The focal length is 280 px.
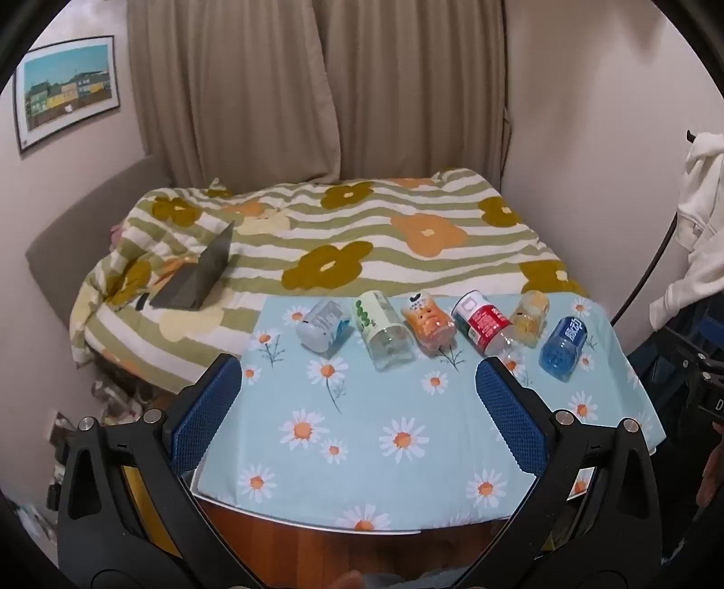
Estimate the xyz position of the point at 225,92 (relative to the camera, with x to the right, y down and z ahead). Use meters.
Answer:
(-0.773, -1.057, 1.204)

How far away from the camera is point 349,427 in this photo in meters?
0.333

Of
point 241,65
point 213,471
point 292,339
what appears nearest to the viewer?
point 213,471

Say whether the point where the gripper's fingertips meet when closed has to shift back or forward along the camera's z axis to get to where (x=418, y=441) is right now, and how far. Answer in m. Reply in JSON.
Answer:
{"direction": "forward", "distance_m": 0.180}

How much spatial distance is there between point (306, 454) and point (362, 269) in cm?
60.2

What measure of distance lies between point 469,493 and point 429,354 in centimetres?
22.5

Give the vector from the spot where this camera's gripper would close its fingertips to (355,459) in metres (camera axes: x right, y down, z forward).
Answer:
(-0.005, 0.194, 0.166)

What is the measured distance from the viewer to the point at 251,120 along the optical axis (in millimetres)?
1308

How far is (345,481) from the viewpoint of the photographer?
0.273 metres

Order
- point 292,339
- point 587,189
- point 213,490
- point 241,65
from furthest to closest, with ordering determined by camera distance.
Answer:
1. point 241,65
2. point 587,189
3. point 292,339
4. point 213,490

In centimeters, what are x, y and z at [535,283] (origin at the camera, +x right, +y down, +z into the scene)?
(46.3, 1.8, 63.2)

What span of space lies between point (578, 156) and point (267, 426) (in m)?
1.263

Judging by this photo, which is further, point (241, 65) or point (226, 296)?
point (241, 65)

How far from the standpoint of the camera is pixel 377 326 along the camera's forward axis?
396 mm

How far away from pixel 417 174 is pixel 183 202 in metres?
1.322

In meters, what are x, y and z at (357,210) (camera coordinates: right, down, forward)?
(-0.011, -0.283, 1.162)

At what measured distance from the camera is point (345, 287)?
0.797 metres

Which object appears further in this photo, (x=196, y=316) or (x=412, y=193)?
(x=412, y=193)

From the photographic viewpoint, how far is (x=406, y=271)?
840 millimetres

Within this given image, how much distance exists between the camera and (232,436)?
0.316 metres

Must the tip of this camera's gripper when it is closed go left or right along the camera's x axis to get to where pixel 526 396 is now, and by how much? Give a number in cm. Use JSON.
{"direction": "right", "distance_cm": 5.6}

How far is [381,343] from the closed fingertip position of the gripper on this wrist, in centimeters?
27.1

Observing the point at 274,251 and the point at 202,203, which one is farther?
the point at 202,203

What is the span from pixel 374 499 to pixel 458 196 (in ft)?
4.264

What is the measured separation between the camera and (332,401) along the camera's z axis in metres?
0.366

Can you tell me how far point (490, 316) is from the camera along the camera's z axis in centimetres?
39.0

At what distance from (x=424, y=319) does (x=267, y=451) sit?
0.970 ft
